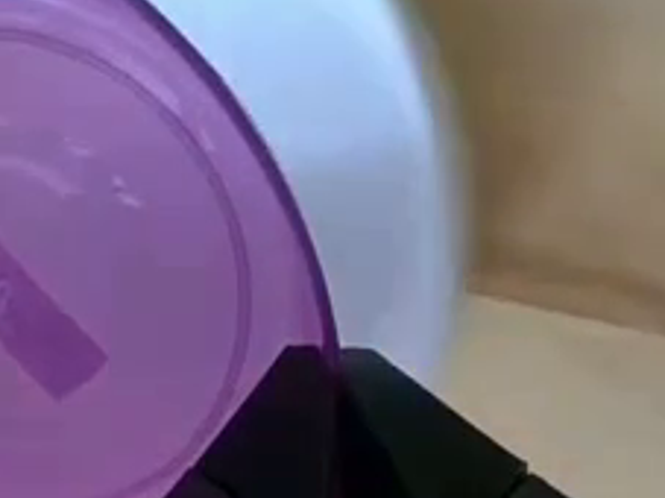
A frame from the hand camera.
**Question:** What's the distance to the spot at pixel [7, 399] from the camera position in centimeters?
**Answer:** I'd say 13.6 centimeters.

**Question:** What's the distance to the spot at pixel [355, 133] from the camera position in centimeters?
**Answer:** I'd say 19.1 centimeters.

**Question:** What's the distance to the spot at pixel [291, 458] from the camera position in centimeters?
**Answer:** I'd say 7.6 centimeters.

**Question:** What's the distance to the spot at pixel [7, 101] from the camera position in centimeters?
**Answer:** I'd say 12.7 centimeters.

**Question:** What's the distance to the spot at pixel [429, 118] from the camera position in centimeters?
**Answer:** I'd say 18.3 centimeters.

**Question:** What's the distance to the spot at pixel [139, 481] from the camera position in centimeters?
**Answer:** I'd say 13.4 centimeters.

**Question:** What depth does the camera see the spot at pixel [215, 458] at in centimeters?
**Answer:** It's roughly 7.6 centimeters from the lens.

